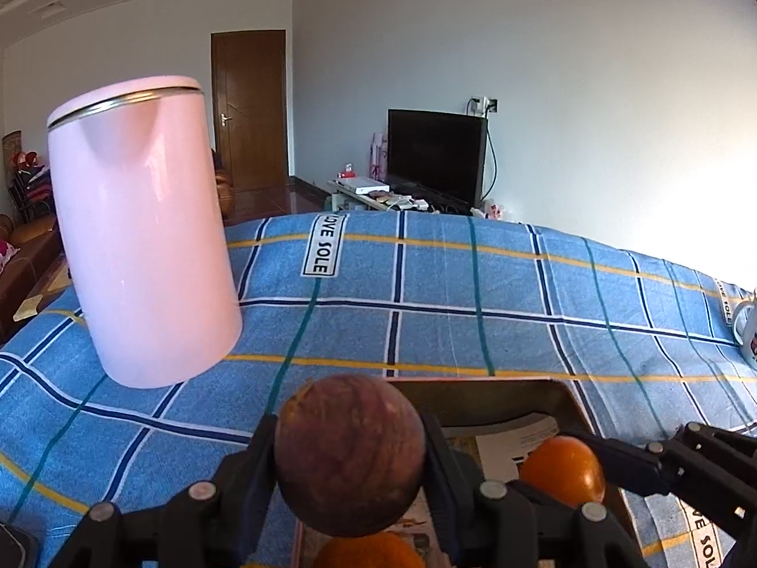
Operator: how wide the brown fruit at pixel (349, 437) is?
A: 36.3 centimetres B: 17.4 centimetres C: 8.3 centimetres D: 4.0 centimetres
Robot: D: 4.0 centimetres
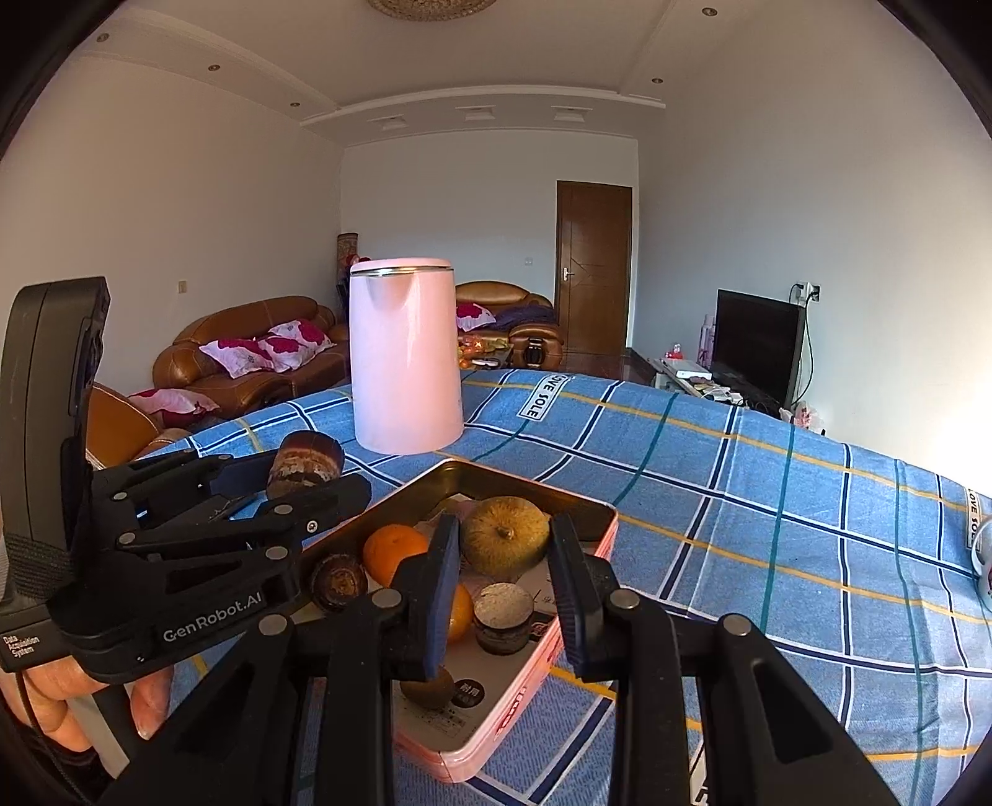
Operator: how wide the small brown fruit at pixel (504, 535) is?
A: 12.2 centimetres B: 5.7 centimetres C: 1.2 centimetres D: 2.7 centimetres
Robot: D: 2.7 centimetres
